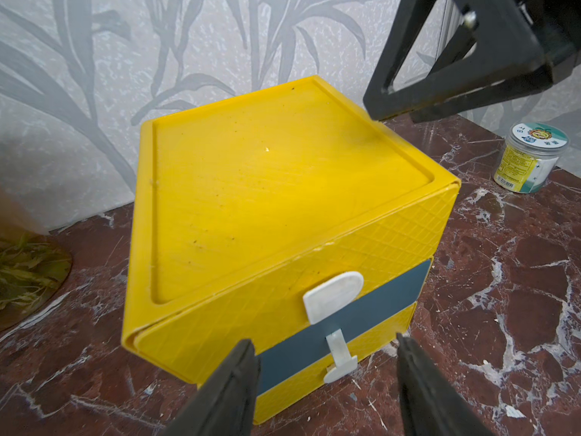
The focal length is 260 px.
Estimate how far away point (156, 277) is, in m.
0.124
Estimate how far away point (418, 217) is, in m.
0.153
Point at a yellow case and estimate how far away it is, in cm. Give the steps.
Location: (285, 194)
Edge pixels: (128, 279), (392, 131)
Size in the image = √((392 − 128)² + (279 − 131)²) = 303 px
Physical size ≈ 18.2 cm
Depth = focal length × physical size ÷ size in the image = 260 × 18.2 ÷ 303 = 15.6 cm
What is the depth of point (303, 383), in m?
0.240
